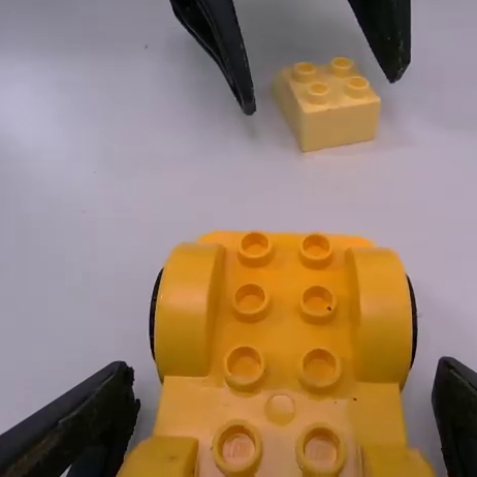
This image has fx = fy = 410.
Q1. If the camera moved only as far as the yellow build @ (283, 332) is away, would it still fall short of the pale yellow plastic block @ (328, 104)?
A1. Yes.

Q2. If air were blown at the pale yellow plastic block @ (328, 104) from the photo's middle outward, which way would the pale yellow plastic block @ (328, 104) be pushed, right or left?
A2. Right.

